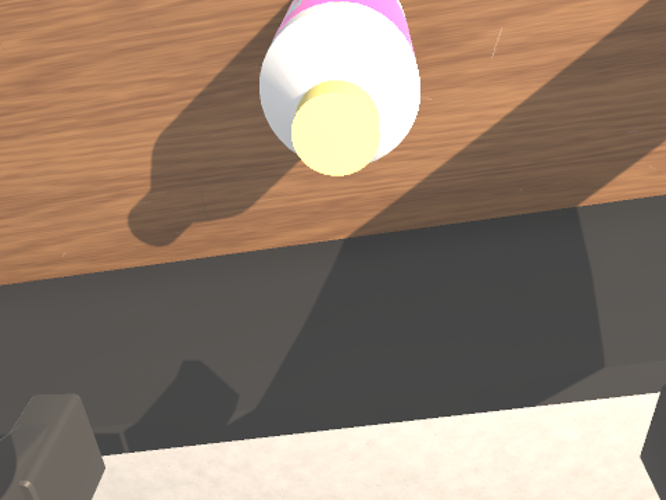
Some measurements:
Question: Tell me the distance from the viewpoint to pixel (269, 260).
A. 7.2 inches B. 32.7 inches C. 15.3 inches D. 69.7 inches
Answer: C.

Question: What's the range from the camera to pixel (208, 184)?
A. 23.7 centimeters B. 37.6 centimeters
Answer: B.

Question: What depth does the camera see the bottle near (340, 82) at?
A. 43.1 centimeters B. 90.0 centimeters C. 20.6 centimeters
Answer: C.

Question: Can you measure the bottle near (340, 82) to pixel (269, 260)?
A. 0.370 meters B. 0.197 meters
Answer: B.

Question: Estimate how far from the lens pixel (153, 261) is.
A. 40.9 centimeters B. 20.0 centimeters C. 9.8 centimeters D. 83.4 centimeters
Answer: A.

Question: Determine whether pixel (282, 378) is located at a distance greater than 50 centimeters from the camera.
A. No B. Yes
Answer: A.

